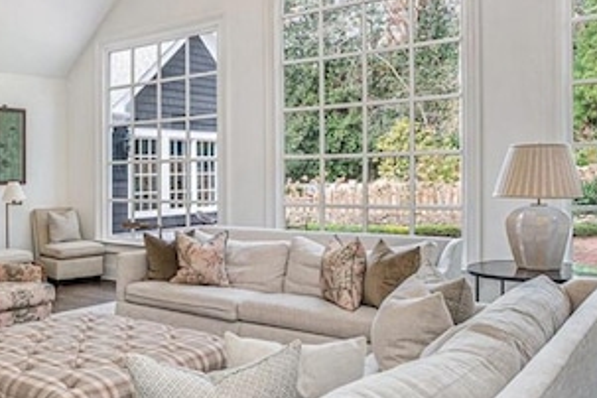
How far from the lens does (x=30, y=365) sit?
9.43 ft

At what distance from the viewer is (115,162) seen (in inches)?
302

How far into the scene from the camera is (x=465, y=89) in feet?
17.1

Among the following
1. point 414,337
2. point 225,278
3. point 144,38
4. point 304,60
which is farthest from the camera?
point 144,38

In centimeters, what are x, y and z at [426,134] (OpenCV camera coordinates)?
(102, -53, 549)

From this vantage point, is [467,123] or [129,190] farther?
[129,190]

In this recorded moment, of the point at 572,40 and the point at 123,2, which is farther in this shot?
the point at 123,2

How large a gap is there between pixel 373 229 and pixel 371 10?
1887mm

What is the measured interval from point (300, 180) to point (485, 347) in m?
4.47

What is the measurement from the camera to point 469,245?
5.24 m

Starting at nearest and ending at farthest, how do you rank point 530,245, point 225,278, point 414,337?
point 414,337, point 530,245, point 225,278

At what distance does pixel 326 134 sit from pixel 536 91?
180cm

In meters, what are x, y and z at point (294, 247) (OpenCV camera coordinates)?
(-0.04, 0.34, 4.70)

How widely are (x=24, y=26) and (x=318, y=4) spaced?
3.31 m

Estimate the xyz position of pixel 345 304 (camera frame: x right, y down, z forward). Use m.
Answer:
(0.27, 0.64, 4.09)

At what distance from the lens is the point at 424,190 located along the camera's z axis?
18.2 ft

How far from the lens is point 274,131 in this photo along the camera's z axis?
241 inches

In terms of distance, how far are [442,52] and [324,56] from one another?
1.07 metres

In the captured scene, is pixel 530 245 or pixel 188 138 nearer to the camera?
pixel 530 245

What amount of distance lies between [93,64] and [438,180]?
449cm

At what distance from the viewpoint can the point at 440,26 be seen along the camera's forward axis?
17.7 feet

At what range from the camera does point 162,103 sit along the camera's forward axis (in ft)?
23.7

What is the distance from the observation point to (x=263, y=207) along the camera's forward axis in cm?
620
